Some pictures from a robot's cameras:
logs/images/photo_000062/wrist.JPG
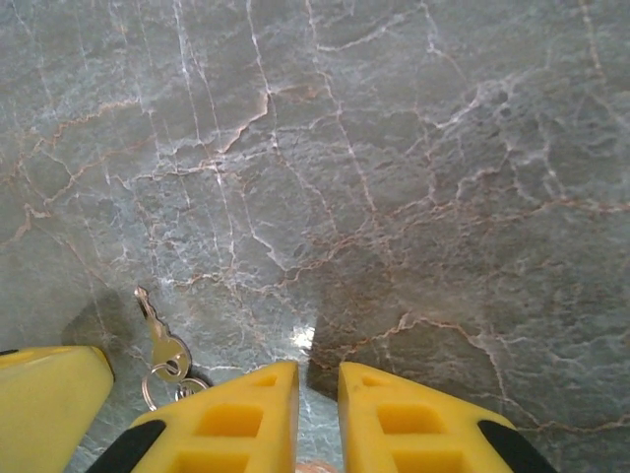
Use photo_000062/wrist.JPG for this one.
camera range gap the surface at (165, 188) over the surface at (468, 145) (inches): 1.3
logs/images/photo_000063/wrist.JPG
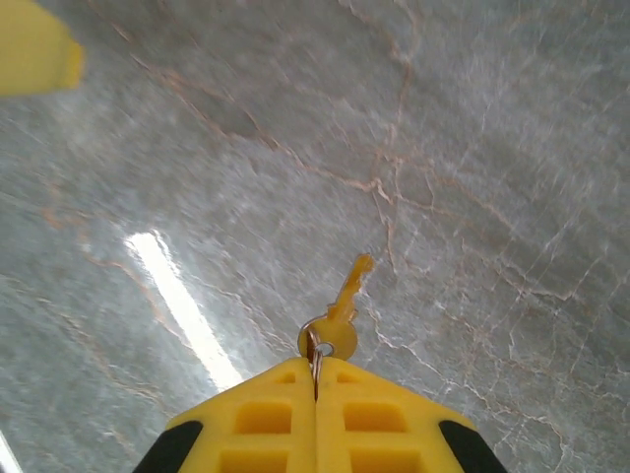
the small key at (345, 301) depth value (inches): 7.5
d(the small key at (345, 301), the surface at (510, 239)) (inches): 3.4
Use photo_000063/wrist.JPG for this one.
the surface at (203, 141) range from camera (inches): 8.0
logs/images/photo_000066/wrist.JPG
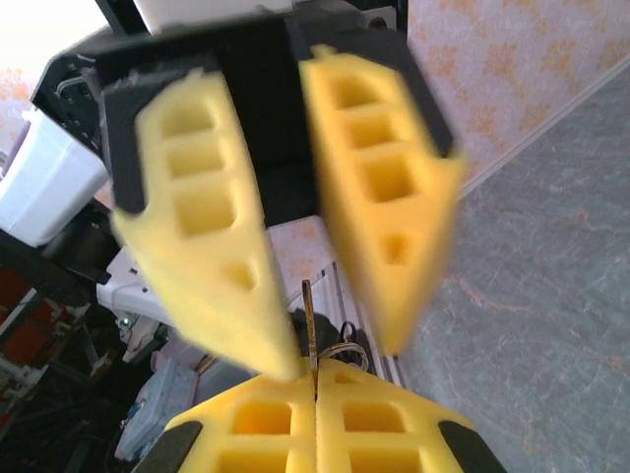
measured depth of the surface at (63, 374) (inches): 127.1
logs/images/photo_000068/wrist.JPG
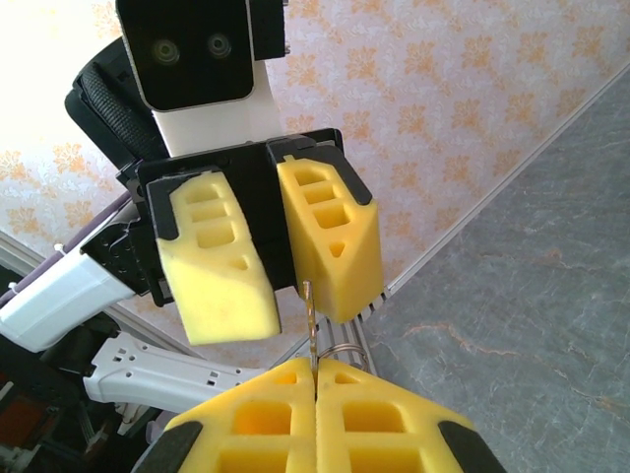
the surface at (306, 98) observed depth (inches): 24.4
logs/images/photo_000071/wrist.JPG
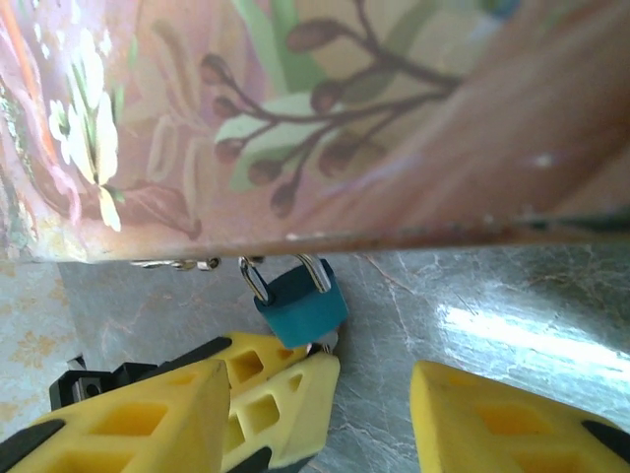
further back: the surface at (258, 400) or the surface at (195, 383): surface at (258, 400)
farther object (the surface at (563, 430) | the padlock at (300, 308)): padlock at (300, 308)
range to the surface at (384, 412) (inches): 6.2
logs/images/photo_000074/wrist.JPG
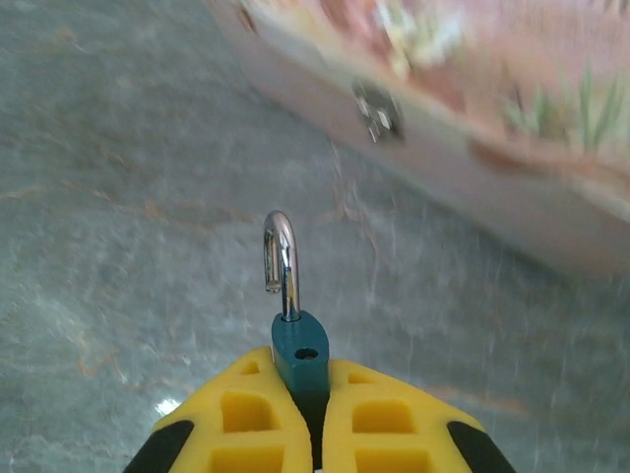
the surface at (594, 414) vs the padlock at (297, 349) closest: padlock at (297, 349)
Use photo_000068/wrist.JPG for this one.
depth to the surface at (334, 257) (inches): 4.2
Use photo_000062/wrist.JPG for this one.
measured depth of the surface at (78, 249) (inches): 5.0
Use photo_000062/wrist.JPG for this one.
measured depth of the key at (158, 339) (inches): 4.7
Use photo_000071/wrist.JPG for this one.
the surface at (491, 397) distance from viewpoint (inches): 2.8
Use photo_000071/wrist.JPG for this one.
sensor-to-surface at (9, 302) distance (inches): 20.5
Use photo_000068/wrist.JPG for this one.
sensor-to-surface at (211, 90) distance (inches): 5.6
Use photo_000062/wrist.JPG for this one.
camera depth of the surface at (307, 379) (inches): 3.8
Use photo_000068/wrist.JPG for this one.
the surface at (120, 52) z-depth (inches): 8.9
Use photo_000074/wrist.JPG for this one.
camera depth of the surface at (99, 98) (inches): 11.0
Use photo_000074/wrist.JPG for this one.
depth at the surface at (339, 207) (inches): 8.8
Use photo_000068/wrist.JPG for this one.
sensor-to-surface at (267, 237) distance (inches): 6.5
